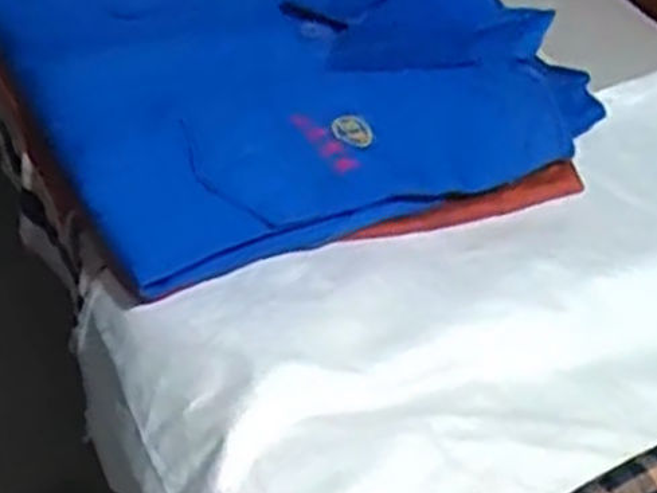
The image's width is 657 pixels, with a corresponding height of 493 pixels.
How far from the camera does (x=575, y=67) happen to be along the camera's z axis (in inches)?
28.45

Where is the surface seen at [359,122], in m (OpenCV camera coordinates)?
(0.018, -0.077, 0.641)

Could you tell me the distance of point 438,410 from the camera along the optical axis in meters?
0.534

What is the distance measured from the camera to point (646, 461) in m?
0.464

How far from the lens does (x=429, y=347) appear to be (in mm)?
559

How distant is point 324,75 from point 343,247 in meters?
0.149

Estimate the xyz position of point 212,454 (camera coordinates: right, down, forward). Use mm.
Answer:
(-59, 107, 506)

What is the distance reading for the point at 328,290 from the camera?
22.69 inches

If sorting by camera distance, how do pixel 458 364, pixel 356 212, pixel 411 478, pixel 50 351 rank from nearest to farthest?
pixel 411 478 → pixel 458 364 → pixel 356 212 → pixel 50 351

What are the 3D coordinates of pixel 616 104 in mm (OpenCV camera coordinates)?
(191, -94, 712)

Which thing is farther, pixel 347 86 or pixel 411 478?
pixel 347 86

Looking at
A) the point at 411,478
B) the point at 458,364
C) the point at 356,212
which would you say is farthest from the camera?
the point at 356,212

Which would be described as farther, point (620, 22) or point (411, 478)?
point (620, 22)

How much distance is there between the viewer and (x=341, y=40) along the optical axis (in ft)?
2.428

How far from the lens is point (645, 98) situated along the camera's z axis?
2.355ft

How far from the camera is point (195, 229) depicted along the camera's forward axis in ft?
1.932

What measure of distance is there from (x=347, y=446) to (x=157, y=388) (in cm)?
10.9

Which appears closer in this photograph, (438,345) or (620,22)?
(438,345)

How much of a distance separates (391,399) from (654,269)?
0.181 metres

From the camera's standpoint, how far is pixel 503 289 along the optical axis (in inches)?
23.19

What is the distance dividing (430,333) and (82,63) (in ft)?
1.066

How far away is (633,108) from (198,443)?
0.389 m

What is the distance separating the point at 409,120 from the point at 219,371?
22.9 cm
